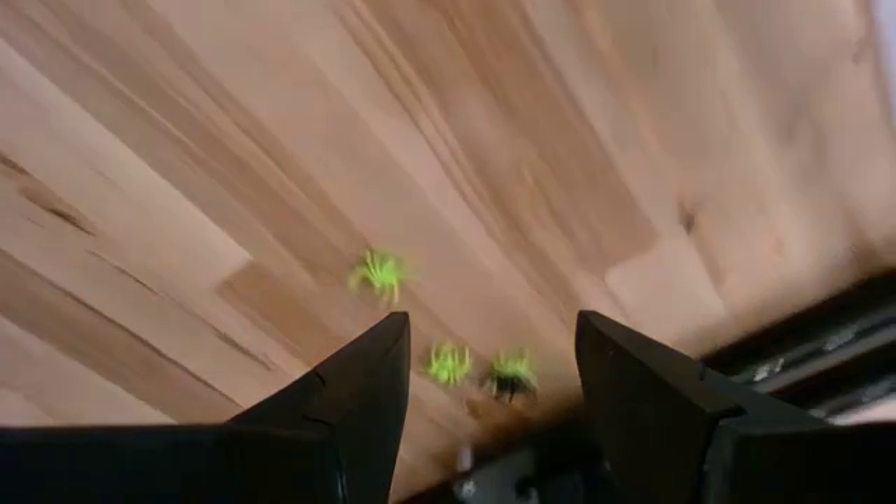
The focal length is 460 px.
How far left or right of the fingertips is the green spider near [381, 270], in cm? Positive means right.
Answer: -4.8
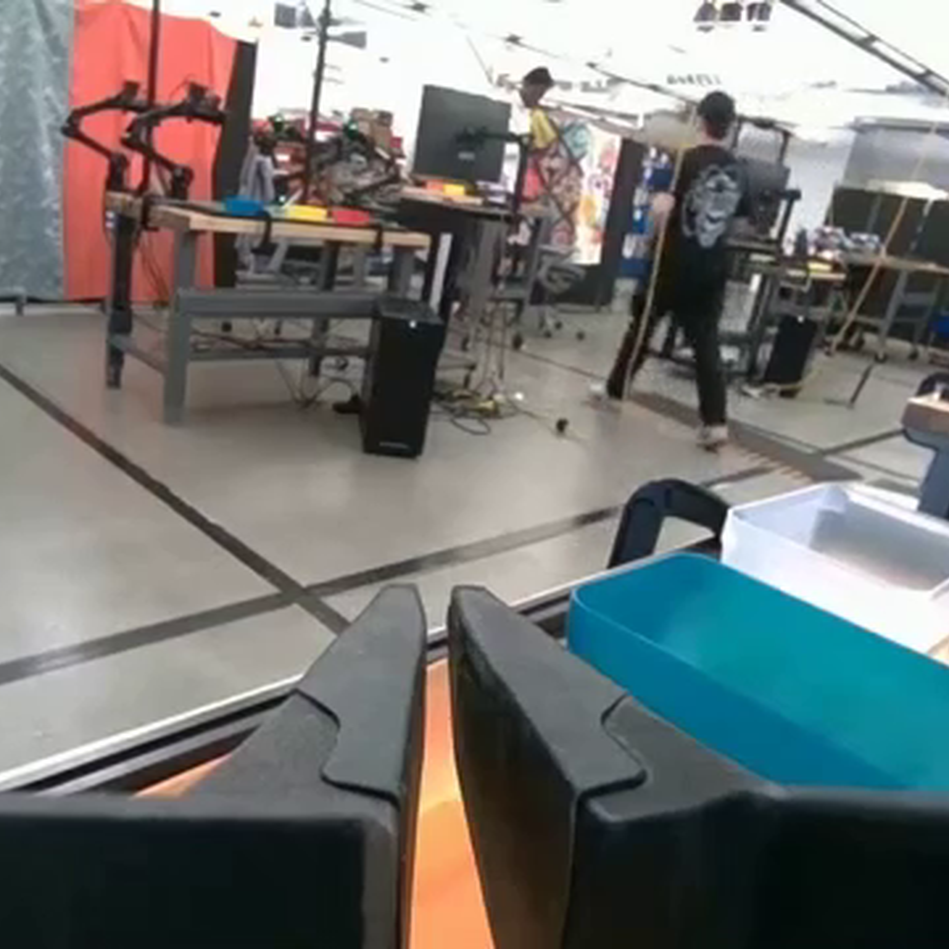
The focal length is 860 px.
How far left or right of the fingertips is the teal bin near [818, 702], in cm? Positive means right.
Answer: +21.8
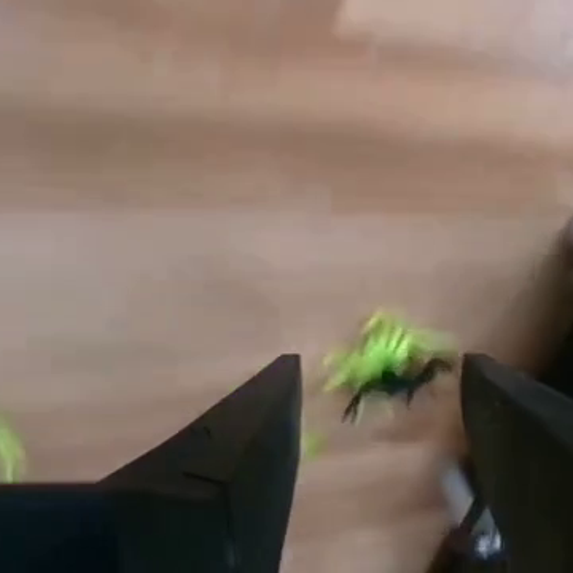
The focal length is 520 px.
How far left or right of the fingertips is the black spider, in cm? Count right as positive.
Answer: +0.4
